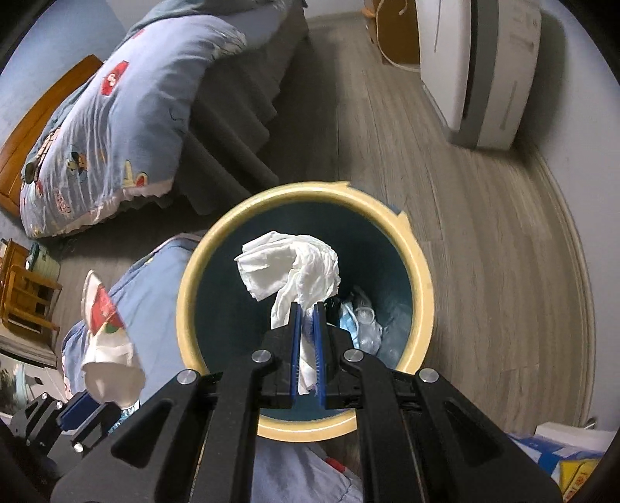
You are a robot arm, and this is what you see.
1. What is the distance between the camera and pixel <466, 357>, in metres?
0.350 metres
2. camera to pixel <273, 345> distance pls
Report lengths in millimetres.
85 millimetres
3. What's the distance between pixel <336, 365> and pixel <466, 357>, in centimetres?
43.5 centimetres
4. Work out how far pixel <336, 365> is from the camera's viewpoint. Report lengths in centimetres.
7.5 centimetres
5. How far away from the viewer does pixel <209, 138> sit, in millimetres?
362 millimetres
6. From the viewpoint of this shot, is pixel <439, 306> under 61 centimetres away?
yep
